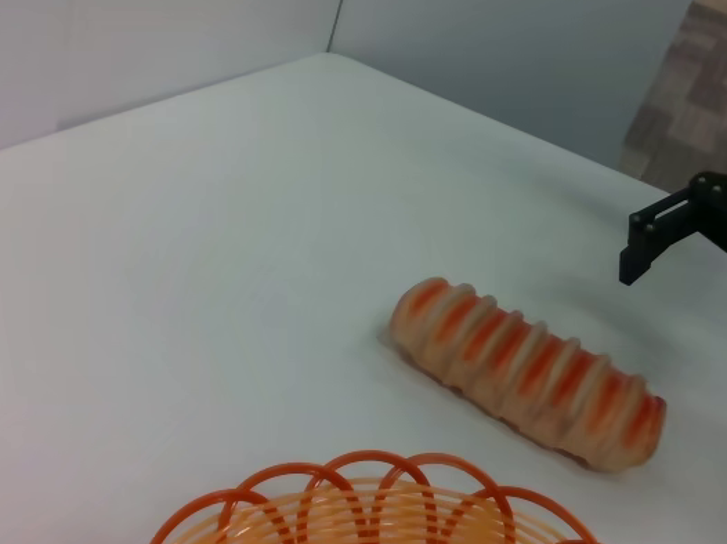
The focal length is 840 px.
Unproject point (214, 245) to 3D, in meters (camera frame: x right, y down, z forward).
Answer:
(-0.082, -0.015, 0.468)

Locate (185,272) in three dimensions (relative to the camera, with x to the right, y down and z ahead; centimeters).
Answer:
(-9.2, 0.0, 43.5)

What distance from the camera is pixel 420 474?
30.9cm

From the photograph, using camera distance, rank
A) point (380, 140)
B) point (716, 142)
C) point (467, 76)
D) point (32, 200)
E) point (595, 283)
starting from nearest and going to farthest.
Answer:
1. point (32, 200)
2. point (595, 283)
3. point (380, 140)
4. point (467, 76)
5. point (716, 142)

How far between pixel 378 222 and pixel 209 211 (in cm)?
11.2

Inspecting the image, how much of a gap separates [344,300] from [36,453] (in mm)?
191

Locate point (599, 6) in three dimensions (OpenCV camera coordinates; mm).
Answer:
(208, -235, 756)

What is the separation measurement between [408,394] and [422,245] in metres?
0.158

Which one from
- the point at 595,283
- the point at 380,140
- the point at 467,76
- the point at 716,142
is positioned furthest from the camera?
the point at 716,142

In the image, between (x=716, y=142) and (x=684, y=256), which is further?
(x=716, y=142)

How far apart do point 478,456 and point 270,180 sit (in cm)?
25.8

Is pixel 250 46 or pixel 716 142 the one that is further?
pixel 716 142

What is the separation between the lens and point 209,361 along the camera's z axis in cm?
38.1

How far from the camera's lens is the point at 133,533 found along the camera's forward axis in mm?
290

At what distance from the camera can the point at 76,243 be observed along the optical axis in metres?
0.430

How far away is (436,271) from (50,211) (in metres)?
0.221

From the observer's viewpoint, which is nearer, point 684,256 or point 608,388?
point 608,388

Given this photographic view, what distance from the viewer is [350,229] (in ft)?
1.730

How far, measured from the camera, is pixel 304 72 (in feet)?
2.507

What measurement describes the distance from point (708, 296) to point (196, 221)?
0.358 m

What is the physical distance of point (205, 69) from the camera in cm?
65.1

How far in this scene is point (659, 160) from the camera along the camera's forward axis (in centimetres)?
293.6

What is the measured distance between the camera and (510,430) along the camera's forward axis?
1.302 feet
